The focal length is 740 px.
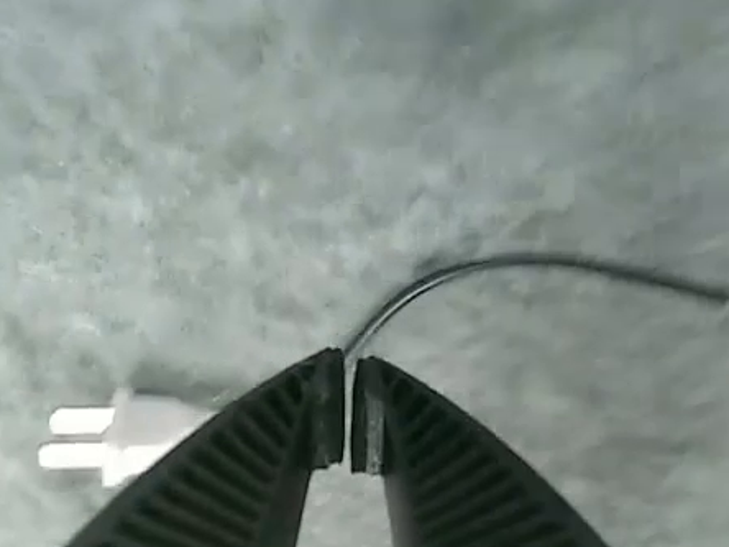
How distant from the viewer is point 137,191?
6.93 inches

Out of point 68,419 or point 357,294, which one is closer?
point 357,294

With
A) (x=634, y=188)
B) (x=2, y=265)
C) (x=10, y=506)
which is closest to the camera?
(x=634, y=188)

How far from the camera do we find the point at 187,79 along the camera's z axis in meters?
0.164

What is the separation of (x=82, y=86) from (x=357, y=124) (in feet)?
0.200

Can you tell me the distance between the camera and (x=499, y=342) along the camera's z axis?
184 mm

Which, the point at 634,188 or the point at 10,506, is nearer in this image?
the point at 634,188

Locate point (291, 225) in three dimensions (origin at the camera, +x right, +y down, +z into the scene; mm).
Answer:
(-17, -11, 176)

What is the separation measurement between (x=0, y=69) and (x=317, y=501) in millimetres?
134

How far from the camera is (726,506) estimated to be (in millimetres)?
199

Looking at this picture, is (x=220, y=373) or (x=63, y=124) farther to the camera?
(x=220, y=373)

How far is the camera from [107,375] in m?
0.197

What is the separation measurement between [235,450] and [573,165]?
10.1cm

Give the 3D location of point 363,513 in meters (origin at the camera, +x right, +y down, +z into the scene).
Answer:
(0.000, 0.067, 0.210)

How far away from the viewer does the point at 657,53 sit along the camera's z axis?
0.501 ft

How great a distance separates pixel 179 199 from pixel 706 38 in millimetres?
122

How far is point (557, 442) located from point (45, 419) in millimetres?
137

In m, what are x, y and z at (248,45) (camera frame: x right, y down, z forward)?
(-0.025, -0.049, 0.160)

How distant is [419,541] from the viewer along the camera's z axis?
9.1 cm

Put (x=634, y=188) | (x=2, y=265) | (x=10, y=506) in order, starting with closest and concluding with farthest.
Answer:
(x=634, y=188) → (x=2, y=265) → (x=10, y=506)

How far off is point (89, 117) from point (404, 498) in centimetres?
11.7

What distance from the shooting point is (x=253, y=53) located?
0.161 metres

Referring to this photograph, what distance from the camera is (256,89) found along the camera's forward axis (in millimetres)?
164
